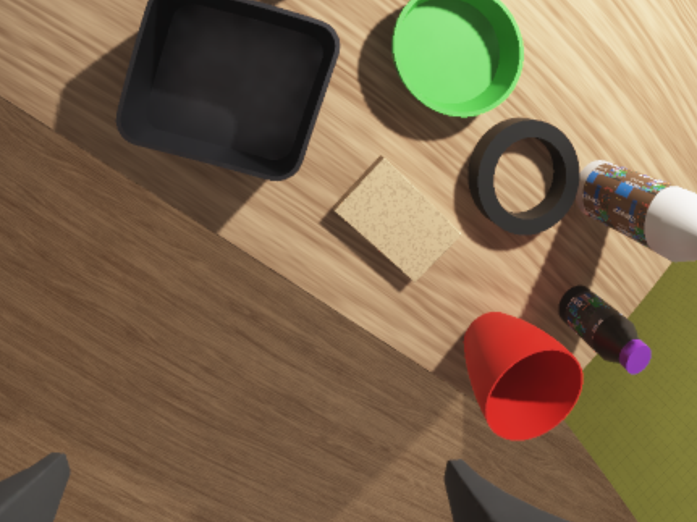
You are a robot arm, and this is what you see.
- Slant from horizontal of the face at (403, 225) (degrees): 0 degrees
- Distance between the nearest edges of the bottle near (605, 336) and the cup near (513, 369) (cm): 3.7 cm
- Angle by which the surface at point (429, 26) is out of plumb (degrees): 90 degrees
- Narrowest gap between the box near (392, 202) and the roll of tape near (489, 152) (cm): 2.9 cm
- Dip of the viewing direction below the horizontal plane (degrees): 68 degrees
